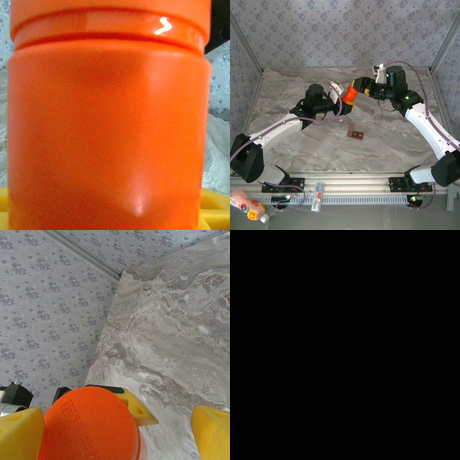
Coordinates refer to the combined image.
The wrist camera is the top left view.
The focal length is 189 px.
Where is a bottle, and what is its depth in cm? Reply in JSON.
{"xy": [104, 120], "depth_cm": 4.2}
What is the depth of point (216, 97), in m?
0.617
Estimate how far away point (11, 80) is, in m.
0.051
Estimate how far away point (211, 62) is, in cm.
56.7
